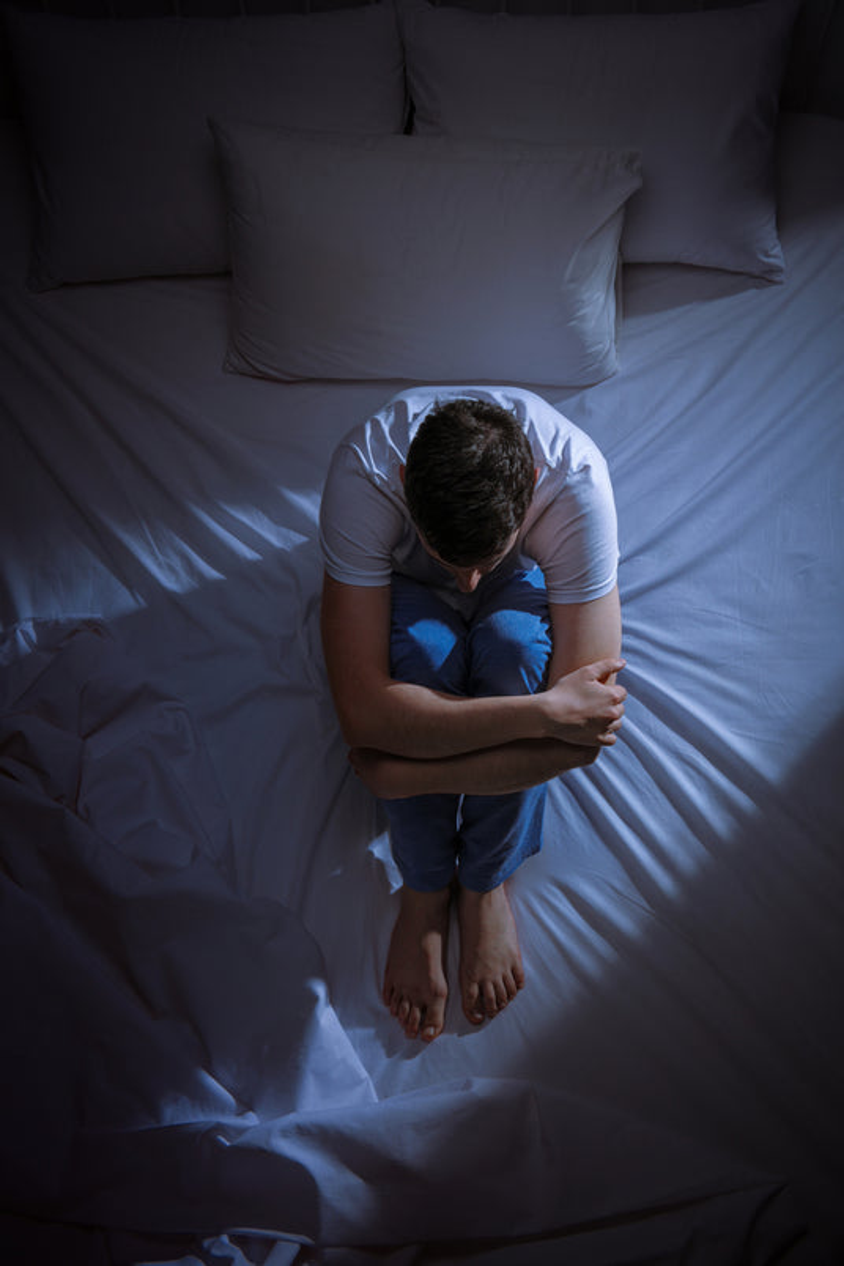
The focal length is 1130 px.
Q: When you look at this photo, can you tell me which of the two, the large pillow at column 422, row 257 or the man, is positioned farther away from the camera that took it? Reply in plain English.
A: The large pillow lies farther out.
Q: Which is the more faraway one, the blue pajama pants or the surface at column 303, row 325? Reply in plain English.
A: It's the surface at column 303, row 325.
Q: Find the depth of the surface at column 180, row 956. Report lengths in feet. Reply in plain English.
A: The surface at column 180, row 956 sits about 5.3 feet away.
